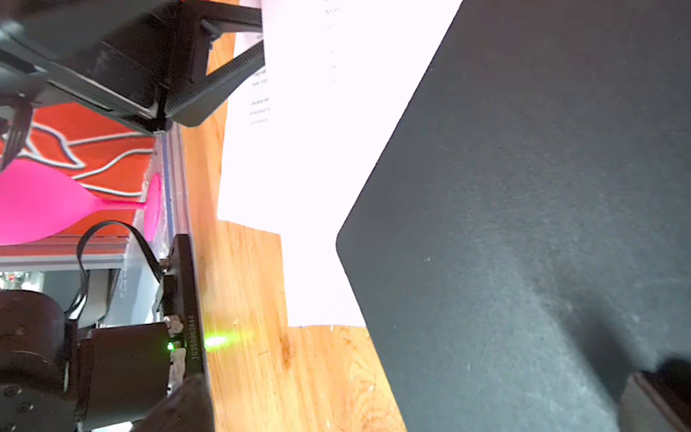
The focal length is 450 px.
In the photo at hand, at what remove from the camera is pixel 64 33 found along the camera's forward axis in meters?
0.18

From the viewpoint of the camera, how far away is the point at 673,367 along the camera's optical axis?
8.8 centimetres

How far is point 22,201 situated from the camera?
50.8 cm

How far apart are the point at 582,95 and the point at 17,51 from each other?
19.9 cm

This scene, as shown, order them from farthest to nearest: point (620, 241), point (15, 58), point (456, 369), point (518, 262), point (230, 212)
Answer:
point (230, 212)
point (15, 58)
point (456, 369)
point (518, 262)
point (620, 241)

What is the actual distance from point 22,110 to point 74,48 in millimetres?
78

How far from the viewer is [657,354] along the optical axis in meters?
0.09

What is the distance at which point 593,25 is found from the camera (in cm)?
10.1

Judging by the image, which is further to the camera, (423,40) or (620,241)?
(423,40)

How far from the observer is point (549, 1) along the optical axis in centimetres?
11.2

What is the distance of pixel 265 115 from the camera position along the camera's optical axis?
297mm

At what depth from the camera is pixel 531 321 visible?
118 millimetres

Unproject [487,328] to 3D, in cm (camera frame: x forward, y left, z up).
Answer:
(13.2, -4.2, -3.0)

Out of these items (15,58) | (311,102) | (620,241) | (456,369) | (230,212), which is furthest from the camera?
(230,212)

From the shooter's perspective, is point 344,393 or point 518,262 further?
point 344,393

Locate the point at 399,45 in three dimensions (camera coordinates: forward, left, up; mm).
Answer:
(174, -22, 65)

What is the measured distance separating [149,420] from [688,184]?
11.1 centimetres

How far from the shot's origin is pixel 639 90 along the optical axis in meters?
0.09

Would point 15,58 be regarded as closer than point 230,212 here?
Yes

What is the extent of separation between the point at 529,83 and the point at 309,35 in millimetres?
159

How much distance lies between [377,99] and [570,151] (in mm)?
95

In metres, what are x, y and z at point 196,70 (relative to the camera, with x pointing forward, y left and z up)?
(0.244, 0.076, 0.073)

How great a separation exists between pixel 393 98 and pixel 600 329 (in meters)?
0.11
